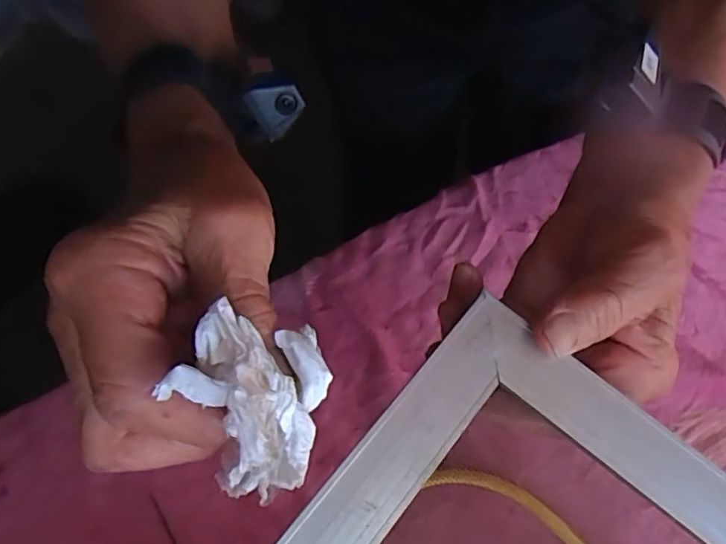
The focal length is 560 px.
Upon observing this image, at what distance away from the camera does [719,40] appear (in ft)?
0.99

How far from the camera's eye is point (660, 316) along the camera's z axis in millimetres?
242

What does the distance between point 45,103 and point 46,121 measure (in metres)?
0.05

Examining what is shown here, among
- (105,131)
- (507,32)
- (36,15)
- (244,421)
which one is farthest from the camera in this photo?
(105,131)

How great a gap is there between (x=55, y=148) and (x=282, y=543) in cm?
163.0

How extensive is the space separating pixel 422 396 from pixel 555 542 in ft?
0.82

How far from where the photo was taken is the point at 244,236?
8.09 inches

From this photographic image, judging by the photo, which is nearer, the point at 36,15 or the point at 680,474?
the point at 680,474

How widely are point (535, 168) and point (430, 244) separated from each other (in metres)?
0.14

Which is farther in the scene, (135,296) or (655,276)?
(655,276)

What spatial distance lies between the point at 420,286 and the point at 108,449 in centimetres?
31.1

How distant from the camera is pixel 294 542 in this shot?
7.57 inches

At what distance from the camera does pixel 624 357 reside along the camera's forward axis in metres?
0.24

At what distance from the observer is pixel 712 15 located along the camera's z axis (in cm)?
30.6

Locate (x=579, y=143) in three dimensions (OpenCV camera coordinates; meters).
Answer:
(0.210, -0.125, 0.535)

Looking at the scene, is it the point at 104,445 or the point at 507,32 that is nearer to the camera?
the point at 104,445

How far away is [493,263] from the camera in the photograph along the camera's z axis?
1.561 feet

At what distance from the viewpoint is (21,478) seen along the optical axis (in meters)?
0.42

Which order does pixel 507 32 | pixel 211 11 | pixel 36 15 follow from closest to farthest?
pixel 211 11
pixel 507 32
pixel 36 15

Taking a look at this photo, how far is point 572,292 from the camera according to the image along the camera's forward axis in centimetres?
22.7

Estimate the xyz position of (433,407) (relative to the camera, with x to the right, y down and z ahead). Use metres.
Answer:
(0.027, 0.052, 0.212)

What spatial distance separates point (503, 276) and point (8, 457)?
15.98 inches

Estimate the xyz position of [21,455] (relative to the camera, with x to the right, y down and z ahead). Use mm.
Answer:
(-251, 135, 426)
